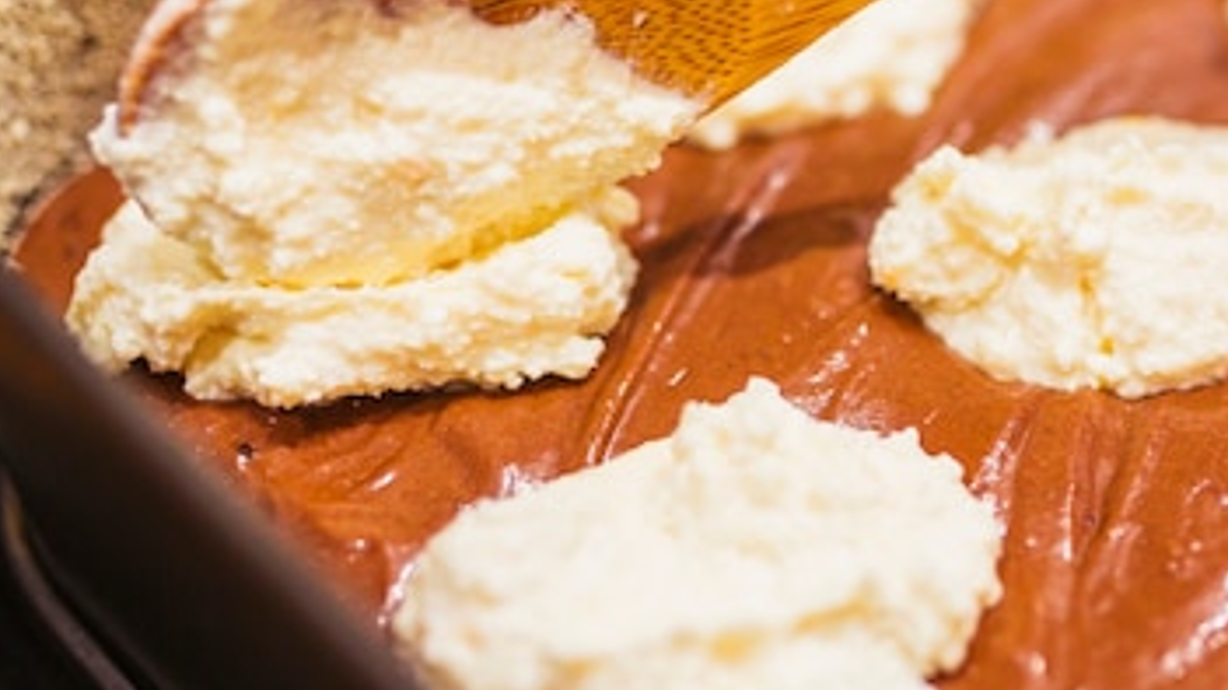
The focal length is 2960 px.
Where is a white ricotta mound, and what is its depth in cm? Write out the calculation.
Pixel: (708, 590)
Opposite edges: (393, 632), (995, 548)
Size in the image = √((995 − 393)² + (632 − 548)²) = 608 px
Physical size ≈ 5.0 cm
Depth = focal length × physical size / size in the image = 2960 × 5.0 / 608 = 24.3 cm
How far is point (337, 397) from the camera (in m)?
0.27
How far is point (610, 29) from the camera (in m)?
0.27
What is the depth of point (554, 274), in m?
0.27
